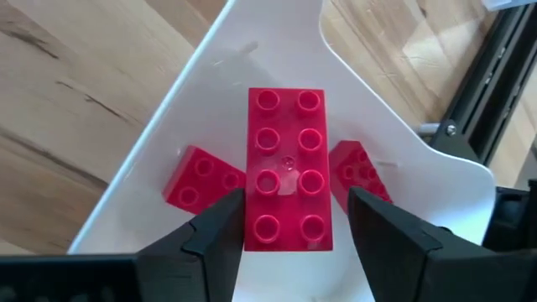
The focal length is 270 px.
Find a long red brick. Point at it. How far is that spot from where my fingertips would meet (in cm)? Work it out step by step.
Where the fingertips would meet: pixel (299, 198), depth: about 10.9 cm
Long red brick: pixel (286, 170), depth: about 10.3 cm
Forward = object depth - fingertip depth = 10.3 - 10.9 = -0.6 cm
Right of the fingertips: about -0.6 cm
Down from the fingertips: about -1.1 cm
Total distance = sqrt(forward^2 + right^2 + down^2) = sqrt((-0.6)^2 + (-0.6)^2 + (-1.1)^2) = 1.4 cm
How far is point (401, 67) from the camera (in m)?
0.24
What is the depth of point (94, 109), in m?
0.14
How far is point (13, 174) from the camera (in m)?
0.12
